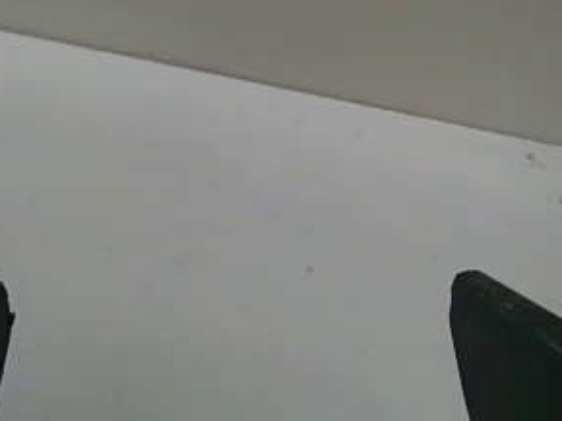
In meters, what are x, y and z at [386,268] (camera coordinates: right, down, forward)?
(0.064, 0.035, 0.469)

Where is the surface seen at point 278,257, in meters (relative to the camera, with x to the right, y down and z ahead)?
(-0.002, 0.028, 0.462)

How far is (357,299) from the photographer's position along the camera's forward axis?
17.70 inches

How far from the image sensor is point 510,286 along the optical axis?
47.6 centimetres

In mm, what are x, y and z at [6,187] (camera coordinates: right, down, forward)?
(-168, -14, 465)

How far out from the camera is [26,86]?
20.94 inches

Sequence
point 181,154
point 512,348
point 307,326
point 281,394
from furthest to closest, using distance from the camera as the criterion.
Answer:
point 181,154 > point 307,326 > point 281,394 > point 512,348

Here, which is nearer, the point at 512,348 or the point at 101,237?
the point at 512,348

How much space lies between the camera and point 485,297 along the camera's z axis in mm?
130

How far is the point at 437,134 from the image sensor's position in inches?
22.35

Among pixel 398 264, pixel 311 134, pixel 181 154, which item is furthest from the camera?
pixel 311 134

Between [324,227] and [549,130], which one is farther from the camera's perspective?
[549,130]

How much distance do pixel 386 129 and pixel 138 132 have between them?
7.06 inches

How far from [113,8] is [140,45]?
1.37 inches

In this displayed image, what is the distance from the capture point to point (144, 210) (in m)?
0.47

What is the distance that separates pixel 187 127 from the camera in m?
0.53

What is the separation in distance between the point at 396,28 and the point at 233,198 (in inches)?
6.45

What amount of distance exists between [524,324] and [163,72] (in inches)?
19.07

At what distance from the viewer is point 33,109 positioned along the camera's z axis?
0.52m

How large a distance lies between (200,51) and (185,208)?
0.14m

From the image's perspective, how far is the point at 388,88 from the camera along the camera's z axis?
56.3 cm

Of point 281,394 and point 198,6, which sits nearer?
point 281,394

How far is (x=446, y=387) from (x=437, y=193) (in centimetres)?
15.2
